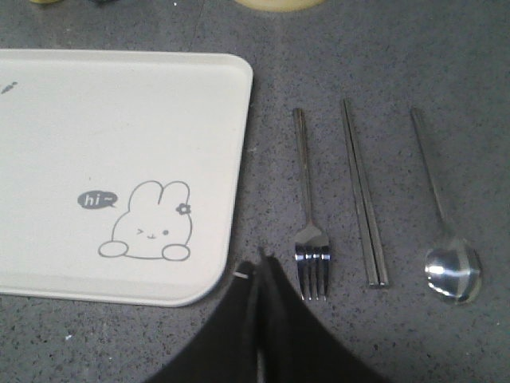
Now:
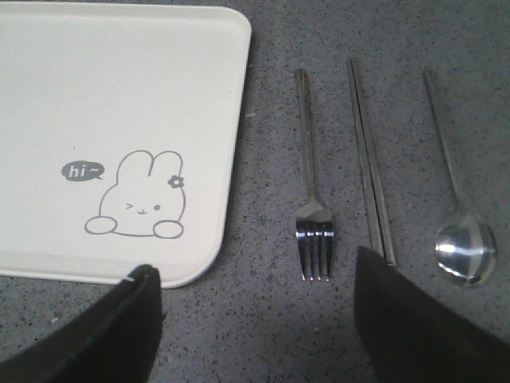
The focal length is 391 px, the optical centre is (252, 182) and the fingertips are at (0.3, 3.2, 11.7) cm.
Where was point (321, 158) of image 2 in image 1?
[318, 187]
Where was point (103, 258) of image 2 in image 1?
[115, 280]
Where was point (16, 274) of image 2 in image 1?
[34, 293]
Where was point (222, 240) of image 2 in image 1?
[226, 262]
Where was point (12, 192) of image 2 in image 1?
[31, 219]
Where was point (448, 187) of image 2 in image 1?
[435, 214]
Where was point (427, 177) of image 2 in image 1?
[416, 204]
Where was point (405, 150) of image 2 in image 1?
[395, 180]
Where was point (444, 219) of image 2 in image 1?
[432, 243]
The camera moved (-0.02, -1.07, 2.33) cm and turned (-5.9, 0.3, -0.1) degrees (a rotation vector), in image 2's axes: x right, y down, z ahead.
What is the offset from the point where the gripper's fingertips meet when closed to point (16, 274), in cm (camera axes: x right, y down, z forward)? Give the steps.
In image 1: (34, 293)
Lens distortion: small
Corrected for the turn = (34, 293) rotated by (5.9, -0.3, 0.1) degrees = (36, 250)
Disparity in y = 250 - 274 = -24 px
Pixels from centre = 250 - 182 = 68 px
Depth = (focal length * move down - pixels from centre * move ahead) / disparity = (391 * (-1.07) - 68 * 2.33) / (-24) = (-418.37 - 158.44) / (-24) = -576.81 / (-24) = 24.0 cm
Right of the camera ≈ -14.3 cm
Down from the camera ≈ 5.6 cm
Offset = (right, down, depth) - fingertips = (-14.3, 5.6, 24.0) - (0.3, 3.2, 11.7) = (-14.6, 2.4, 12.3) cm
Between the fingers? no
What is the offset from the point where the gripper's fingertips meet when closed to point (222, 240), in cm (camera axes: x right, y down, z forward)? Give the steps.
In image 1: (226, 262)
Lens distortion: small
Corrected for the turn = (226, 262) rotated by (5.9, -0.3, 0.1) degrees = (224, 221)
Disparity in y = 221 - 240 = -19 px
Pixels from centre = 221 - 182 = 39 px
Depth = (focal length * move down - pixels from centre * move ahead) / disparity = (391 * (-1.07) - 39 * 2.33) / (-19) = (-418.37 - 90.87) / (-19) = -509.24 / (-19) = 26.8 cm
Right of the camera = (x - centre x) * depth / focal length = (222 - 252) * 26.8 / 391 = -2.1 cm
Down from the camera = (y - centre y) * depth / focal length = (240 - 182) * 26.8 / 391 = 4.0 cm
Offset = (right, down, depth) - fingertips = (-2.1, 4.0, 26.8) - (0.3, 3.2, 11.7) = (-2.4, 0.8, 15.1) cm
Between the fingers? no
